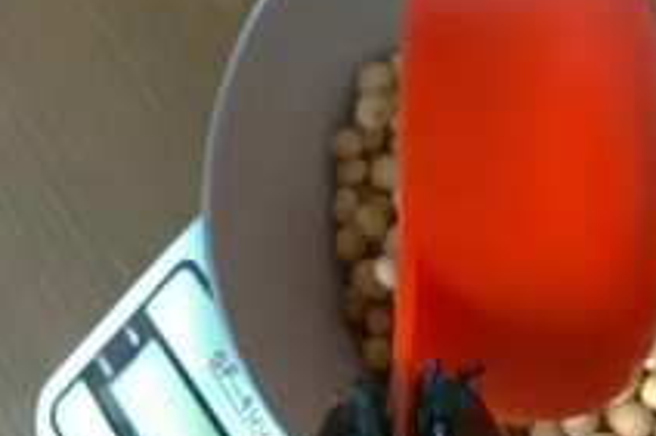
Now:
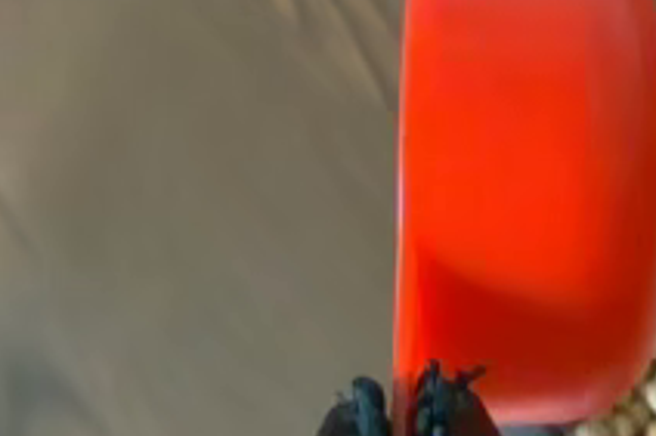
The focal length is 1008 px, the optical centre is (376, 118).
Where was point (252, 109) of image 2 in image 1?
out of view
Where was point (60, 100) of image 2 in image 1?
out of view
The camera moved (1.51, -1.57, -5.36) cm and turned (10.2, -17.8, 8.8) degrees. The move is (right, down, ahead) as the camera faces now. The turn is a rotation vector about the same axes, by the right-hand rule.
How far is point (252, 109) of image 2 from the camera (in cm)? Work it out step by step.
Match in image 1: out of view, so can't triangulate
Estimated depth ~ 43.1 cm
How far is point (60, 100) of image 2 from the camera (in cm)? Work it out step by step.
Match in image 1: out of view, so can't triangulate
Estimated depth ~ 55.4 cm
